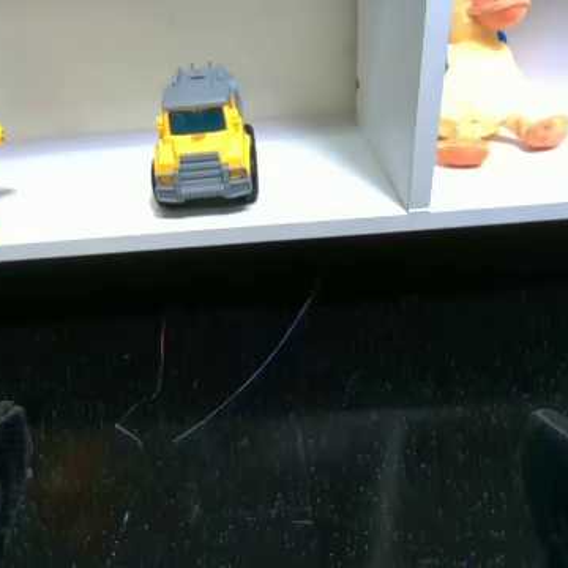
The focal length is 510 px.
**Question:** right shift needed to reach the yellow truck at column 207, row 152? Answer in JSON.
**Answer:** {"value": false}

